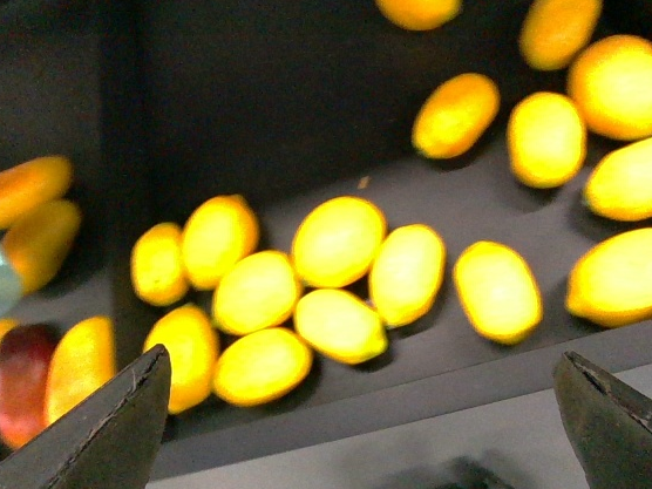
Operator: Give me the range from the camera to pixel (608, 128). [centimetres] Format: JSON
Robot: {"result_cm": 36.4}
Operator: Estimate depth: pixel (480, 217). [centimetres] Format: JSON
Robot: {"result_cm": 38.6}
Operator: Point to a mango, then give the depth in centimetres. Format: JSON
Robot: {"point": [81, 366], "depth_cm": 38.2}
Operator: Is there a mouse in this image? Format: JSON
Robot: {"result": false}
